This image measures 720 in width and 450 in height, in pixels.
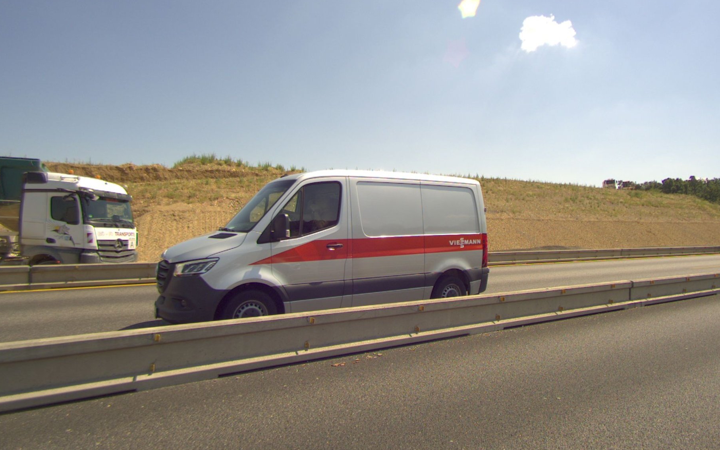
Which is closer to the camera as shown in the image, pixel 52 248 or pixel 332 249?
pixel 332 249

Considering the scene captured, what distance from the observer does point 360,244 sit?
5.60m

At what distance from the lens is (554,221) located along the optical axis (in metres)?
59.6

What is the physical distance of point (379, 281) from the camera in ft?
18.9

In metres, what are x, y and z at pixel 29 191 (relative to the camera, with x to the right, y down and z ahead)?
(-9.82, -0.95, 11.81)

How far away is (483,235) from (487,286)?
87 cm

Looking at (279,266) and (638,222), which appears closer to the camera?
(279,266)

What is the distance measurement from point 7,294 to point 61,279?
1209 mm

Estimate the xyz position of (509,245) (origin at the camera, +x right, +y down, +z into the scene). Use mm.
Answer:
(2719, 359, 7061)

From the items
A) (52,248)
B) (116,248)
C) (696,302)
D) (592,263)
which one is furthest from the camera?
(592,263)

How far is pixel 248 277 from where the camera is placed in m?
5.09

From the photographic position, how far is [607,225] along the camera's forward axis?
213 feet

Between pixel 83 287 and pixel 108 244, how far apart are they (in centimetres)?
439

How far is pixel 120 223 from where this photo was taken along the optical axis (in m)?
13.2

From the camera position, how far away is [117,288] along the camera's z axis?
28.3ft

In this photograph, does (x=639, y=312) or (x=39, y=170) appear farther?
(x=39, y=170)

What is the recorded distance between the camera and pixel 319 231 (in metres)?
5.33

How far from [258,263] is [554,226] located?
198ft

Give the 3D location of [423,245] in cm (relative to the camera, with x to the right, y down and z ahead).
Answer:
(100, 31, 612)

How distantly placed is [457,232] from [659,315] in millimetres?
3749

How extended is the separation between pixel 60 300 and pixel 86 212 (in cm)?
736

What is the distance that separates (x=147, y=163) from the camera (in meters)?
49.1

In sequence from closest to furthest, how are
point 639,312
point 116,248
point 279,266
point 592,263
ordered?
point 279,266 < point 639,312 < point 116,248 < point 592,263
